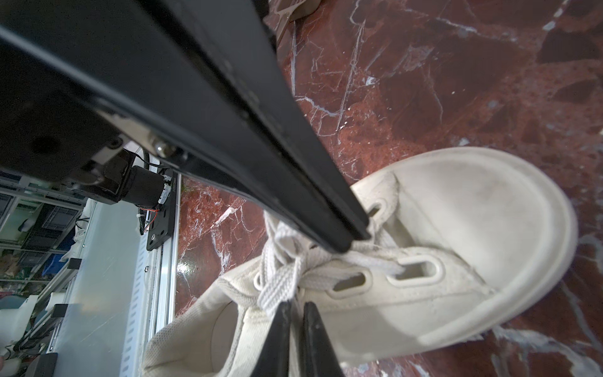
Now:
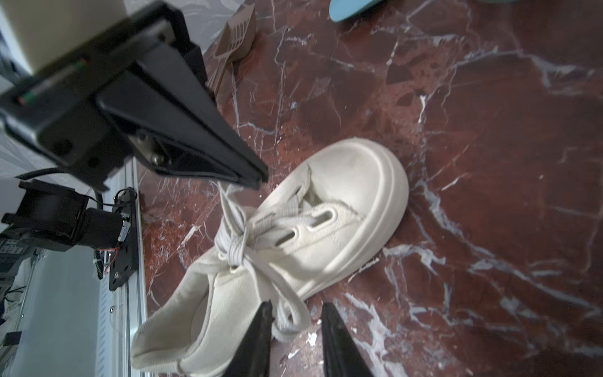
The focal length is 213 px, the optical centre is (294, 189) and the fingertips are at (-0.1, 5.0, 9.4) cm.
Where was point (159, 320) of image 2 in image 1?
[177, 331]
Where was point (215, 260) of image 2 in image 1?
[249, 288]
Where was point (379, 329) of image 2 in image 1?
out of view
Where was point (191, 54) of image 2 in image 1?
out of view
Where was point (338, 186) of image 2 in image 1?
[450, 226]
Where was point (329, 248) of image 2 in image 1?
[419, 318]
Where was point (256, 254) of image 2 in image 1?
[304, 295]
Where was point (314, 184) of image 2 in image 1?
[401, 209]
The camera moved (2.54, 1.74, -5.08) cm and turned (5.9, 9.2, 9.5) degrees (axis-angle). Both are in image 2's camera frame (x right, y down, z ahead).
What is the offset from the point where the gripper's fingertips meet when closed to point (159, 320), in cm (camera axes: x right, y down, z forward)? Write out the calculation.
In image 1: (177, 331)
Lens distortion: small
Without the rotation = (177, 331) rotated by (-5.9, -9.2, -9.5) degrees = (148, 408)
Disparity in y = 408 - 320 = 88 px
Pixels from centre = 408 - 189 = 219 px
Depth = (focal length * move down - pixels from centre * move ahead) / disparity = (213 * 1.74 - 219 * (-5.08)) / 88 = (370.62 - (-1112.52)) / 88 = 1483.14 / 88 = 16.9 cm
Right of the camera ≈ -10.7 cm
Down from the camera ≈ 9.8 cm
From the fingertips = (right, down, depth) - fingertips = (-10.7, 9.8, 16.9) - (-0.1, 5.0, 9.4) = (-10.6, 4.8, 7.5) cm
Between the fingers? no
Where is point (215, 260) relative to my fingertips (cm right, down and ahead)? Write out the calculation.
In image 1: (249, 288)
Lens distortion: small
Without the rotation = (249, 288) rotated by (-5.9, -9.2, -9.5) degrees = (229, 331)
Disparity in y = 331 - 260 = 71 px
Pixels from centre = 331 - 189 = 142 px
Depth = (focal length * move down - pixels from centre * move ahead) / disparity = (213 * 1.74 - 142 * (-5.08)) / 71 = (370.62 - (-721.36)) / 71 = 1091.98 / 71 = 15.4 cm
Right of the camera ≈ -5.7 cm
Down from the camera ≈ 4.8 cm
From the fingertips = (right, down, depth) - fingertips = (-5.7, 4.8, 15.4) - (-0.1, 5.0, 9.4) = (-5.6, -0.2, 6.0) cm
Between the fingers? no
